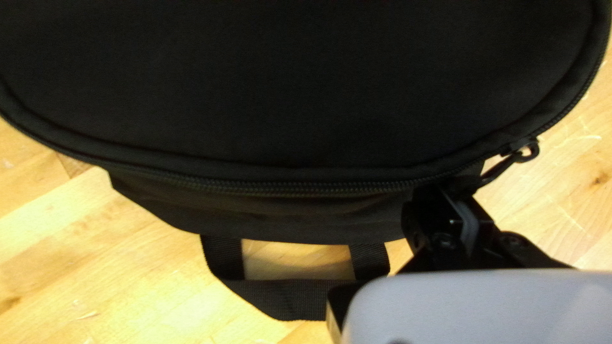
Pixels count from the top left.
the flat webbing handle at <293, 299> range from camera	215 mm
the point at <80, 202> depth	226 mm
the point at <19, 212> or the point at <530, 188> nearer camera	The point at <19, 212>
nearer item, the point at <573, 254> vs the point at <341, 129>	The point at <341, 129>
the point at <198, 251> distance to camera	226 mm
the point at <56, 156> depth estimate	232 mm
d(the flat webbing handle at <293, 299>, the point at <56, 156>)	189 mm
